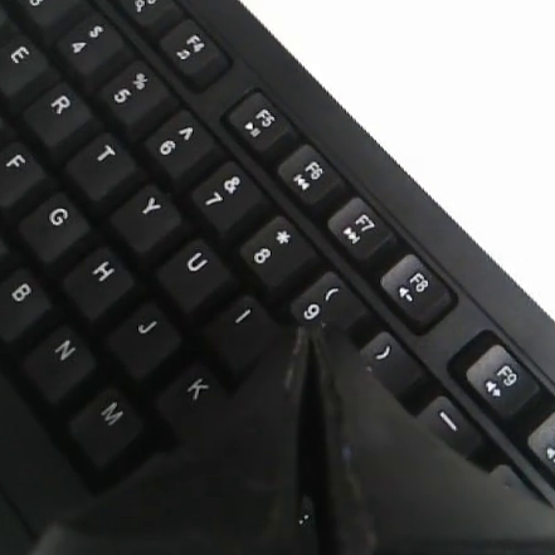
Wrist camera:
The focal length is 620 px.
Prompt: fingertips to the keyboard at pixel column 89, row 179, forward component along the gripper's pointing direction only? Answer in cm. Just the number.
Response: 5.3

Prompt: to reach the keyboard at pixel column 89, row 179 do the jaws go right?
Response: Nope

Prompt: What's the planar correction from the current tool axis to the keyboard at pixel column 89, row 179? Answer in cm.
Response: left by 5.5, up by 3.0

